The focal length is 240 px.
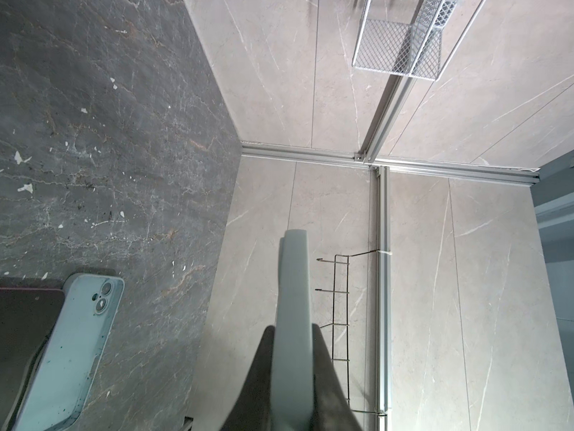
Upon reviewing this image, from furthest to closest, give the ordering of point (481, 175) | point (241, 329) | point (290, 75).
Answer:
point (481, 175) > point (241, 329) > point (290, 75)

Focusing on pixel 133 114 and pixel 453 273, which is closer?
pixel 133 114

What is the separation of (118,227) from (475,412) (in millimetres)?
863

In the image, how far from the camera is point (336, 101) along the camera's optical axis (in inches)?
23.19

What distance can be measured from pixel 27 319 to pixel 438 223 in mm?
874

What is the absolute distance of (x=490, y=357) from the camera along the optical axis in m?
0.635

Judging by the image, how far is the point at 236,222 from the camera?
78.3 cm

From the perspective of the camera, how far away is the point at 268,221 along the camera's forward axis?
30.65 inches

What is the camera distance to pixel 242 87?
23.10 inches

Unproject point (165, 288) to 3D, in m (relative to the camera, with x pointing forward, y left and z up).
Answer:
(0.446, 0.219, -0.122)

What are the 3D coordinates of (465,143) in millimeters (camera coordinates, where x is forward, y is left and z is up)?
(661, -503, 191)

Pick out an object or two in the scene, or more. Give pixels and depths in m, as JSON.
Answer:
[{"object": "pale blue phone", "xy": [71, 347], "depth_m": 0.276}]

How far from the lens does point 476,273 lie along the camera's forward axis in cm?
69.3

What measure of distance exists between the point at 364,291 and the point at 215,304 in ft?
1.417

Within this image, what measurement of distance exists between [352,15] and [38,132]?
460 millimetres

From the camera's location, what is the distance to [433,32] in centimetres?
36.5

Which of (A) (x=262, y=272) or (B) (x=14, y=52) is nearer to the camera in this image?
(B) (x=14, y=52)

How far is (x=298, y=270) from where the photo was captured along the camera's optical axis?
9.1cm
